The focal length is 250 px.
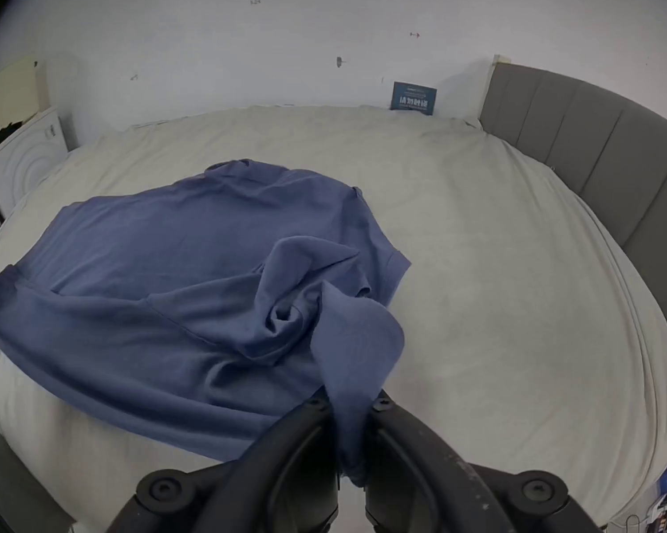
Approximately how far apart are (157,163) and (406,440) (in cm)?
62.5

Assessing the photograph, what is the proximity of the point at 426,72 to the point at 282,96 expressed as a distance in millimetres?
586

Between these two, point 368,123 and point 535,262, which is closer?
point 535,262

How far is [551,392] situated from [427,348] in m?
0.132

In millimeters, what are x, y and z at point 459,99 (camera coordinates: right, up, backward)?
(502, 711, -813)

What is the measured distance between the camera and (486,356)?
0.182 m

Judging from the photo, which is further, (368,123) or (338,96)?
(338,96)

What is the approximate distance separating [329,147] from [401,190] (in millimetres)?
195

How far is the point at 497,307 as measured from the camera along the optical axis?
0.214 metres

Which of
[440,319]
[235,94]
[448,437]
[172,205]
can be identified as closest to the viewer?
[448,437]

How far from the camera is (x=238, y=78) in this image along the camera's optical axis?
2.653 ft

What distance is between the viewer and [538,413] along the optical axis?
5.48 inches

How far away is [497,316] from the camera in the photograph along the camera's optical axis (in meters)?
0.207

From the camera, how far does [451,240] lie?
27.9 centimetres

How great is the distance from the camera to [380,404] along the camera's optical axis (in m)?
0.084

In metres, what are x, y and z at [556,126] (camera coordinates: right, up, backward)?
(0.521, 0.351, -0.379)

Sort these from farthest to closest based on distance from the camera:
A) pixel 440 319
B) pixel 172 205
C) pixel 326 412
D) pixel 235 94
pixel 235 94
pixel 172 205
pixel 440 319
pixel 326 412

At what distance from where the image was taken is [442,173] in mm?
397

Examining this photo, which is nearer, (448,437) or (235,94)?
(448,437)

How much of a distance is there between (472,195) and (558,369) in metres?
0.283

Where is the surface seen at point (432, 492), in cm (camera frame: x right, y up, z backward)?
(2.2, -5.4, -4.0)

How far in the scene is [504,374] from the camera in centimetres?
16.8

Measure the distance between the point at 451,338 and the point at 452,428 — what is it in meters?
0.078
